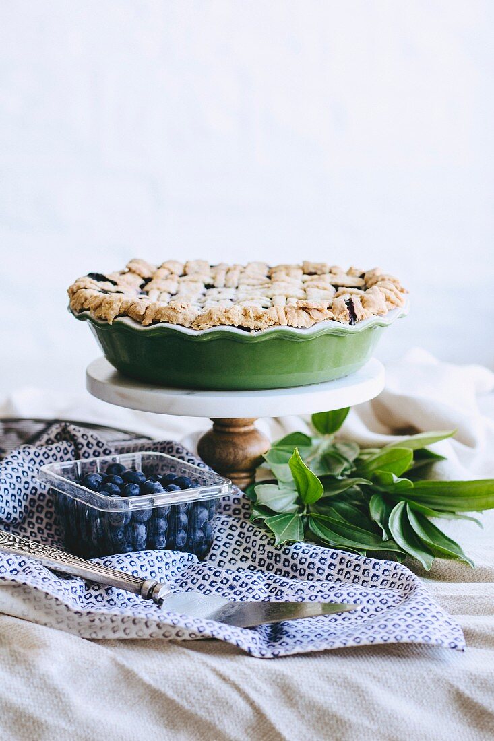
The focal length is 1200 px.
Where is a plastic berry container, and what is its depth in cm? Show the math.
Location: (137, 510)
Edge pixels: (56, 502), (215, 506)
Apparent size = sqrt((215 - 56)**2 + (506 - 502)**2) = 159 px
Actual size ~ 11.4 cm
Distance from the camera = focal length * actual size / apparent size = 1200 * 11.4 / 159 = 86.0 cm
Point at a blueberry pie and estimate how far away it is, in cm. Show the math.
Location: (237, 295)
Edge pixels: (68, 292), (404, 295)
Apparent size = sqrt((404 - 68)**2 + (295 - 292)**2) = 336 px
Actual size ~ 26.8 cm
Distance from the camera = focal length * actual size / apparent size = 1200 * 26.8 / 336 = 95.7 cm
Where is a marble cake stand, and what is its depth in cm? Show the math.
Location: (233, 409)
Edge pixels: (86, 387), (373, 398)
Apparent size = sqrt((373 - 86)**2 + (398 - 387)**2) = 287 px
Actual size ~ 21.7 cm
Distance from the camera = focal length * actual size / apparent size = 1200 * 21.7 / 287 = 90.7 cm
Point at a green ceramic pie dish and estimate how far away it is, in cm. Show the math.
Location: (238, 352)
Edge pixels: (105, 355), (373, 352)
Apparent size = sqrt((373 - 105)**2 + (355 - 352)**2) = 268 px
Actual size ~ 19.7 cm
Distance from the camera = focal length * actual size / apparent size = 1200 * 19.7 / 268 = 88.2 cm
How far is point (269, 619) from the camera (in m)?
0.762
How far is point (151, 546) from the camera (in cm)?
85.1
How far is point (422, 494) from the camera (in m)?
0.940
